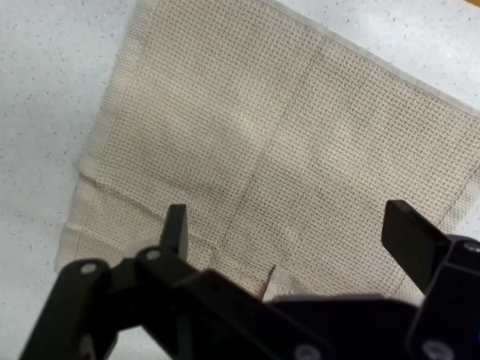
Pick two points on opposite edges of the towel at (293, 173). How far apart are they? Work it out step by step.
Real size ≈ 23.4 cm
Edge pixels: (280, 269), (314, 22)
Size in the image = √((314 − 280)² + (269 − 22)²) = 249 px
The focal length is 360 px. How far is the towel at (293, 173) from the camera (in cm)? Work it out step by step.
Depth = focal length × real size / size in the image = 360 × 23.4 / 249 = 33.8 cm
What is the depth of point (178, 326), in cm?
9.7
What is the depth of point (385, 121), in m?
0.323
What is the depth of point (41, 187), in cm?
38.0
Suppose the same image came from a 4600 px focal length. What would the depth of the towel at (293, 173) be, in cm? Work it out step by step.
Depth = focal length × real size / size in the image = 4600 × 23.4 / 249 = 432.3 cm
